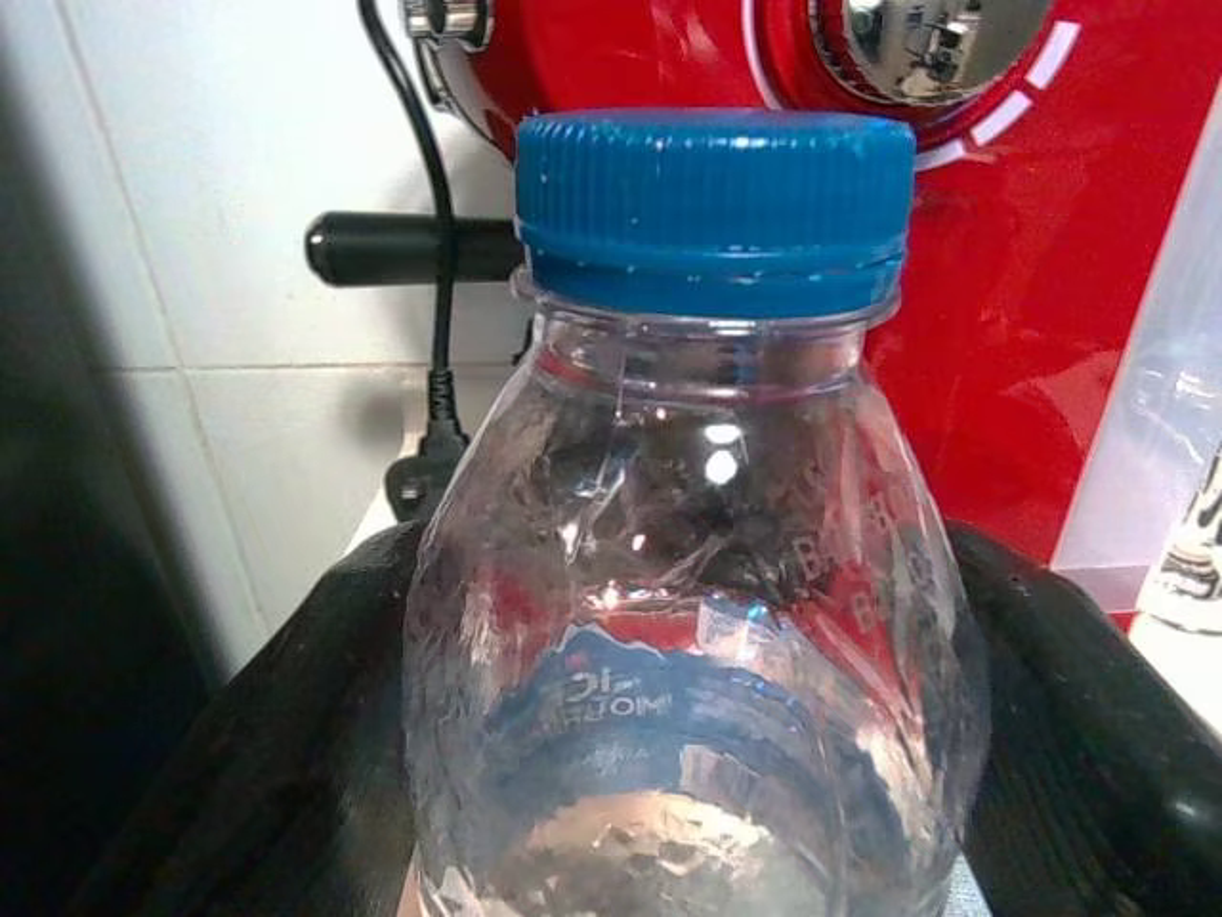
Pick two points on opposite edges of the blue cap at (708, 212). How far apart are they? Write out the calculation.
Actual size ≈ 3.2 cm
Endpoints: (518, 205), (907, 220)
Apparent size = √((907 - 518)² + (220 - 205)²) = 389 px
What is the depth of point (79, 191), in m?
0.403
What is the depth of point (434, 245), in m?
0.292
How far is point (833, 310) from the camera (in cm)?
6.3
